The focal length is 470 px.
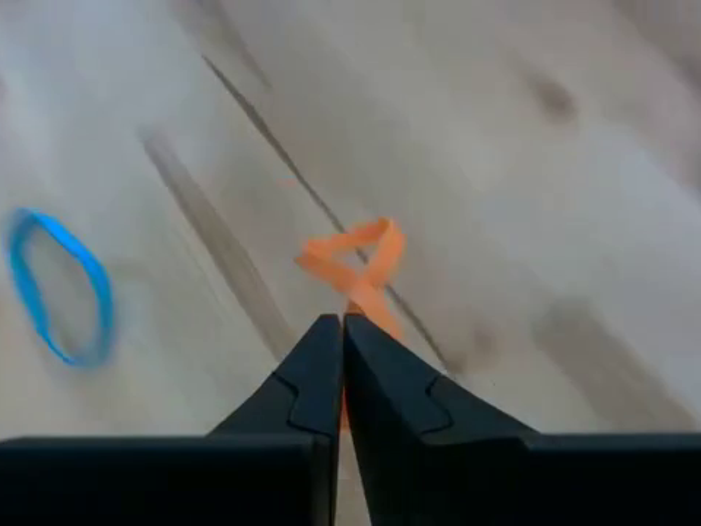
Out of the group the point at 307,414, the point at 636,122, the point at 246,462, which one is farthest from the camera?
the point at 636,122

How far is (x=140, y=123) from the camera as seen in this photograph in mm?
192

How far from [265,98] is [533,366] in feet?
0.437

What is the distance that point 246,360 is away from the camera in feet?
0.521

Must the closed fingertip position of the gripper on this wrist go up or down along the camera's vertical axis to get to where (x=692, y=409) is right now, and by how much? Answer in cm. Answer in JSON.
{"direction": "down", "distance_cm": 2.1}

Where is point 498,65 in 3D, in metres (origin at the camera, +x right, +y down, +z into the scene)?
(0.050, -0.068, 0.166)

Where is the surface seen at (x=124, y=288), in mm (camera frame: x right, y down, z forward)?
(-87, 10, 175)

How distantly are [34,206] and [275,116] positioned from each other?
114 millimetres

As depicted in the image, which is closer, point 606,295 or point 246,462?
point 246,462

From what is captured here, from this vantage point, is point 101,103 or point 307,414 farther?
point 101,103

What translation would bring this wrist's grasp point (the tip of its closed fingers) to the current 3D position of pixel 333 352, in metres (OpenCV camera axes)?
(-0.003, -0.002, -0.025)

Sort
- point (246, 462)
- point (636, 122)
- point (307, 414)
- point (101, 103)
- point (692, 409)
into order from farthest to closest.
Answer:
point (101, 103), point (636, 122), point (692, 409), point (307, 414), point (246, 462)

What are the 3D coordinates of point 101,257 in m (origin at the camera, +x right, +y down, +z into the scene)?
(-0.099, -0.002, 0.180)

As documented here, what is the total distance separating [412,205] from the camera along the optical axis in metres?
0.160

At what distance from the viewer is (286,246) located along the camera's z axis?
0.166 meters

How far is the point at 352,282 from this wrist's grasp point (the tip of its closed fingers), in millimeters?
49

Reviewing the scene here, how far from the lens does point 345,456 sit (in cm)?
14.5

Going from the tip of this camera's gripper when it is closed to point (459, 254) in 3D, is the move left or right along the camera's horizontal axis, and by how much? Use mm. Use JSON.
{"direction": "right", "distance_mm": 34}

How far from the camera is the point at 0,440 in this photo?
170 mm

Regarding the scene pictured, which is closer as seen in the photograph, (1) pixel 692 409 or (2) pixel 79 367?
(1) pixel 692 409

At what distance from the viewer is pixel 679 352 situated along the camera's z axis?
136mm

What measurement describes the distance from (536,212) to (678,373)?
0.187ft

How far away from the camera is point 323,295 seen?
159 mm

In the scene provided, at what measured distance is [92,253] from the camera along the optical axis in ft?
0.596

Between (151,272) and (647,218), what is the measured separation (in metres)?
0.165

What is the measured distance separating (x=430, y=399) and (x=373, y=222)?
9.8 cm

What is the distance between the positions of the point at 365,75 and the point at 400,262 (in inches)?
2.85
